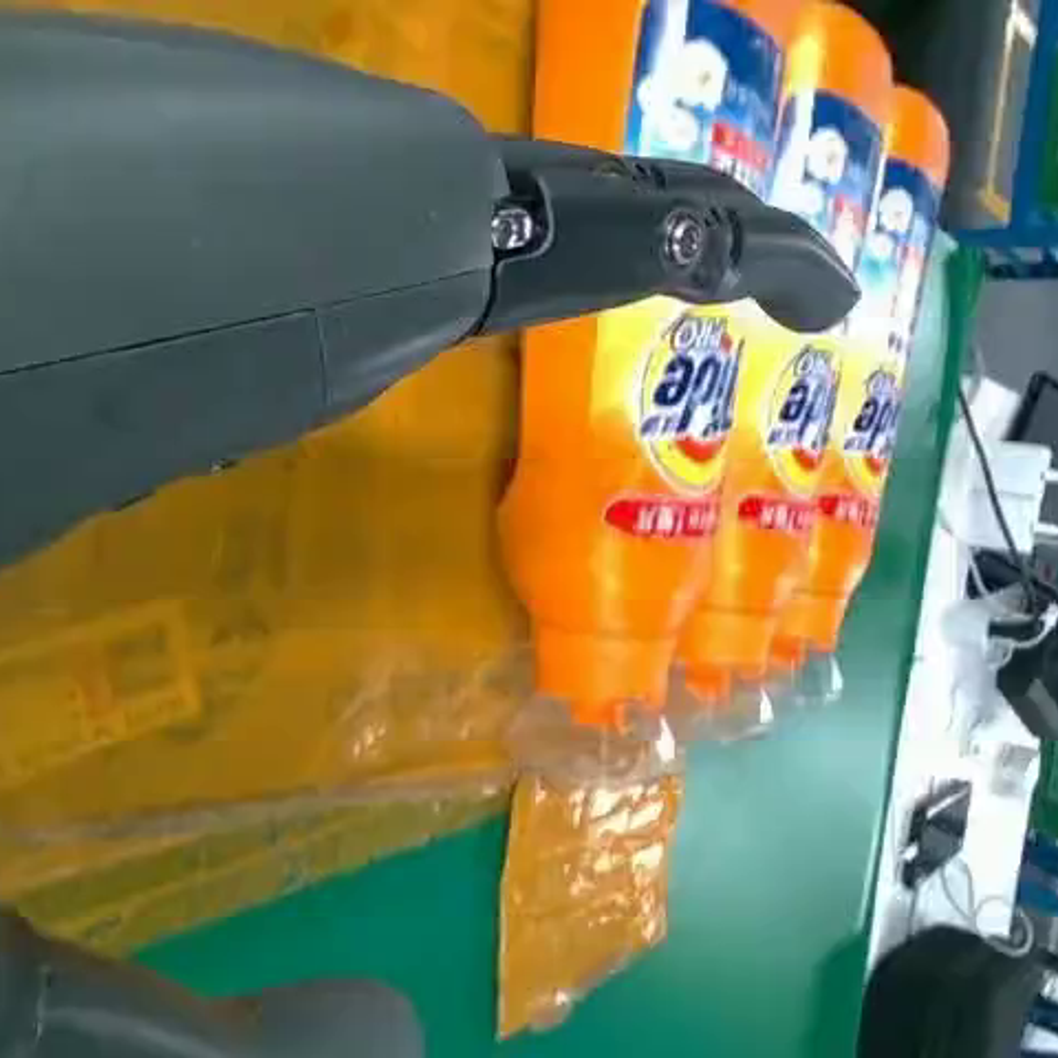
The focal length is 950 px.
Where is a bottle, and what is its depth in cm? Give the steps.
Position in the image: (891, 263)
Edge pixels: (801, 702), (928, 100)
Span in pixels = √((928 − 801)² + (702 − 100)²) = 615 px
Physical span ≈ 26.3 cm
Distance = focal length × physical span / span in pixels = 950 × 26.3 / 615 = 40.6 cm
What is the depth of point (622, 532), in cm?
30.3
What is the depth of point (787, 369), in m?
0.337
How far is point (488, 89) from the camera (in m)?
0.302
